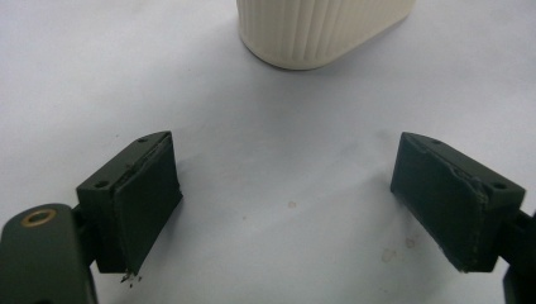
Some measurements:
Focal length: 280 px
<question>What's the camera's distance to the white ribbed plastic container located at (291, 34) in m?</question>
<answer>0.109 m</answer>
